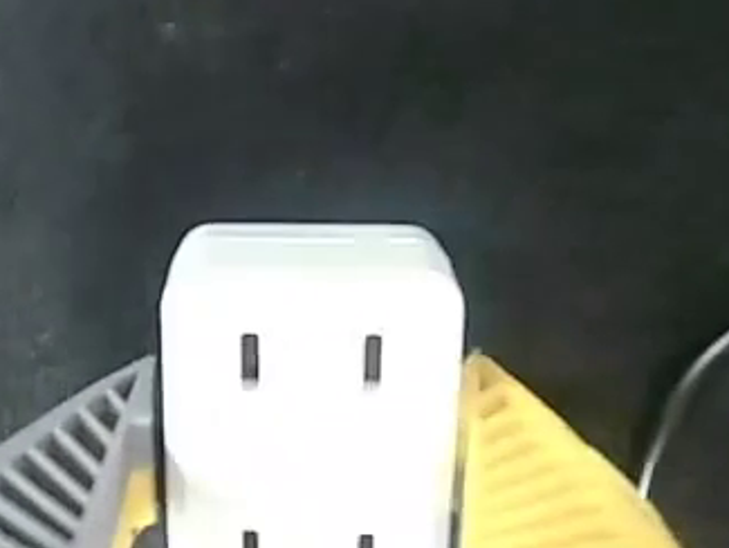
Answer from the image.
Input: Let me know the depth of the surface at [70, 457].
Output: 10.0 cm
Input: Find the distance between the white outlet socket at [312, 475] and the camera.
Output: 10.6 cm
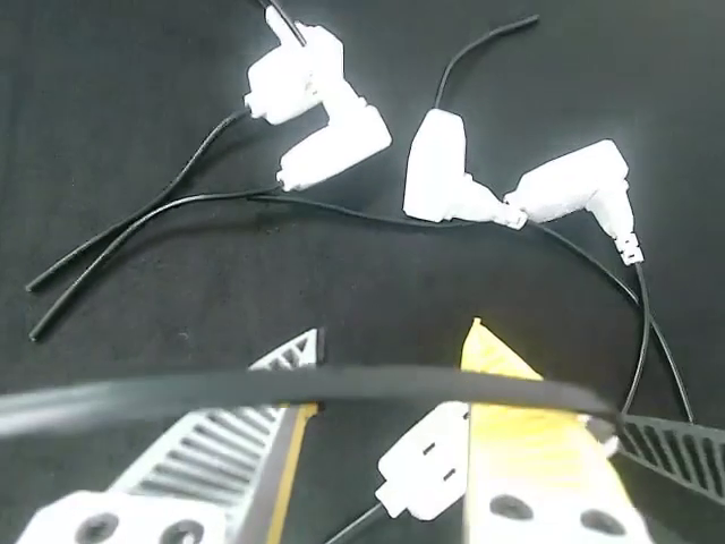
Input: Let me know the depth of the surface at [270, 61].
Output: 25.1 cm
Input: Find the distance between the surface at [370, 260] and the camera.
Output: 24.6 cm
